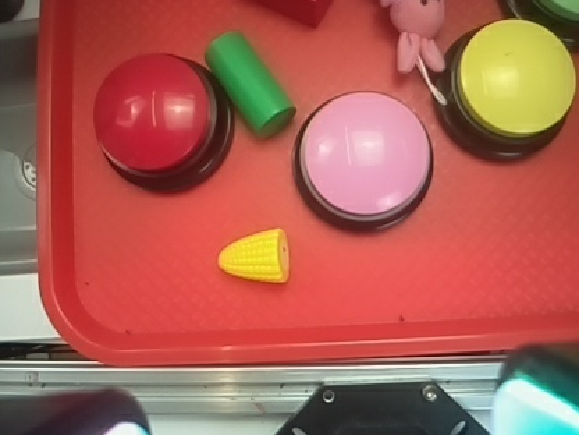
If a spotlight sweeping sideways lit the pink-topped button near [366, 158] first and then the yellow button near [515, 85], which way was it moving, left or right?
Right.
Which way should the yellow button near [515, 85] slide to reach the nearer side edge of the photo, right or left?
Right.
Tearing strips off a print of this image starting at its top, which of the small yellow toy corn cob near [258, 255] or the pink-topped button near [366, 158] is torn away first?
The pink-topped button.
Would a gripper moving from the small yellow toy corn cob near [258, 255] to the red-topped button near [160, 120] need to go rightward in the frame?
No.
If the photo were rotated a quarter turn clockwise, would the red-topped button near [160, 120] end up nearer the bottom or top?
Top.
With the pink-topped button near [366, 158] in the right hand and the small yellow toy corn cob near [258, 255] in the left, each pinched across its width, which hand has the smaller gap between its fingers, left arm or right arm?
Left arm.
